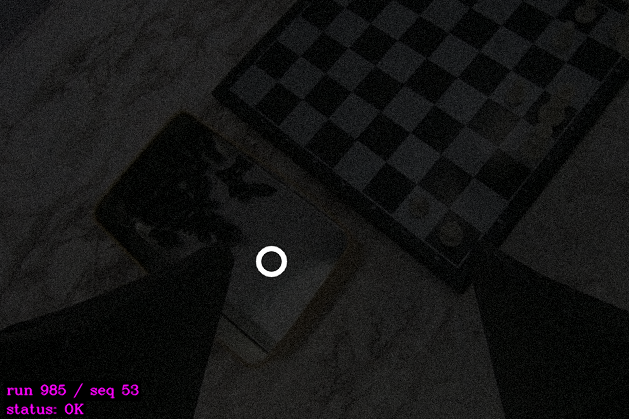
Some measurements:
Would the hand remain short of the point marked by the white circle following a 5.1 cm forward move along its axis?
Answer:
Yes
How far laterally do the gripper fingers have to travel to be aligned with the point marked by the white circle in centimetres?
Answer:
7.4 to the left
